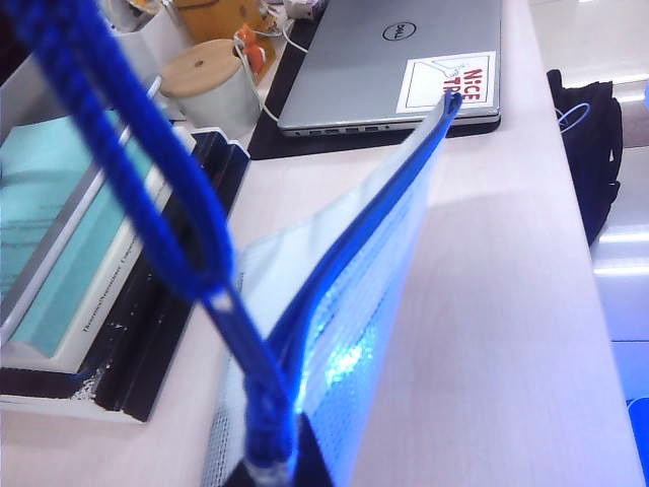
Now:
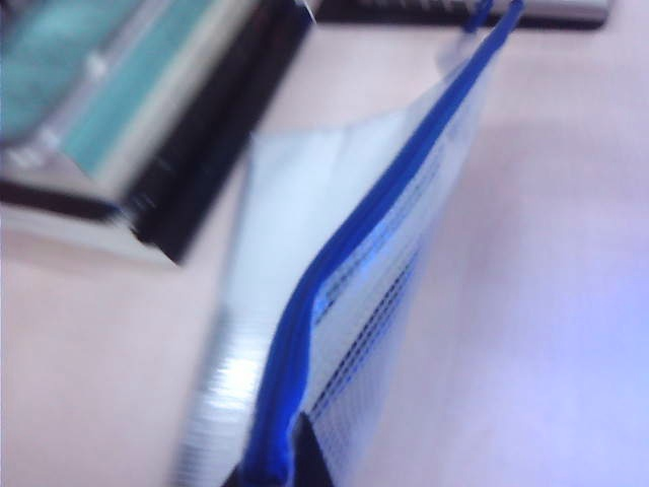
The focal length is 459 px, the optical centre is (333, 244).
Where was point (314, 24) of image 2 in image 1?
[250, 159]
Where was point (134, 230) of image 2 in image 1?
[95, 399]
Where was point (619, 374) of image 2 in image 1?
[565, 462]
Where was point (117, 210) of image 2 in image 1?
[78, 382]
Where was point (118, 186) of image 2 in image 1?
[77, 356]
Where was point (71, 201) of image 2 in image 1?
[34, 378]
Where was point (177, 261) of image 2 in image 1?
[142, 416]
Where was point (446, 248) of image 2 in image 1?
[391, 358]
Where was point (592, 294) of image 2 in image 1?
[528, 383]
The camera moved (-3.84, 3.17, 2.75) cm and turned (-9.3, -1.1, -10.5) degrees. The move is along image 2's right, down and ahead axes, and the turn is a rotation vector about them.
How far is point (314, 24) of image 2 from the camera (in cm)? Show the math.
In image 1: (250, 159)
Lens distortion: small
Without the rotation = (250, 159) rotated by (9.3, 1.1, 10.5) degrees = (280, 66)
Parallax in y = 66 - 24 = 42 px
Pixels from centre = 66 - 244 = -178 px
Depth = (focal length * move down - pixels from centre * move ahead) / parallax = (459 * 3.17 - (-178) * 2.75) / 42 = (1455.03 - (-489.5)) / 42 = 1944.53 / 42 = 46.3 cm
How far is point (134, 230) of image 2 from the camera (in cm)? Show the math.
In image 1: (95, 399)
Lens distortion: small
Without the rotation = (95, 399) rotated by (9.3, 1.1, 10.5) degrees = (97, 276)
Parallax in y = 276 - 230 = 46 px
Pixels from centre = 276 - 244 = 32 px
Depth = (focal length * move down - pixels from centre * move ahead) / parallax = (459 * 3.17 - 32 * 2.75) / 46 = (1455.03 - 88) / 46 = 1367.03 / 46 = 29.7 cm
